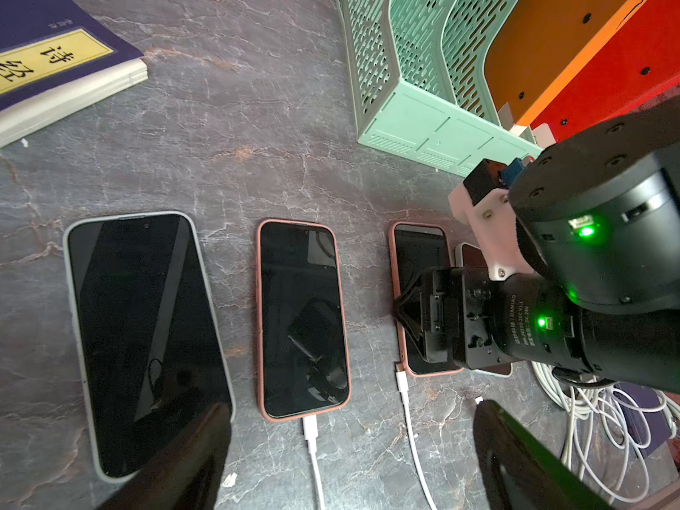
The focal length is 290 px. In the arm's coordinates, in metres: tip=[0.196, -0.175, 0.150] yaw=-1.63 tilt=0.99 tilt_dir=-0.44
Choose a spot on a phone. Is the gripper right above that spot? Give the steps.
Phone: at (149, 347)
Going straight down, the gripper lands at: (256, 401)
Error right in the image ~ -0.072 m
Error up in the image ~ 0.030 m
Image right, in the arm's axes = (cos(yaw), sin(yaw)) = (cos(-1.63), sin(-1.63)) = (-0.059, -0.998)
Image up, in the arm's axes = (-sin(yaw), cos(yaw)) = (0.998, -0.059)
Move = error right * image right + error up * image up = -0.072 * (-0.059, -0.998) + 0.030 * (0.998, -0.059) = (0.034, 0.070) m
Target = tip + move = (0.196, -0.175) + (0.034, 0.070) = (0.230, -0.105) m
Length of the move = sqrt(0.034**2 + 0.070**2) = 0.078 m
Lined up (within 0.02 m)? 0.078 >= 0.02, so no
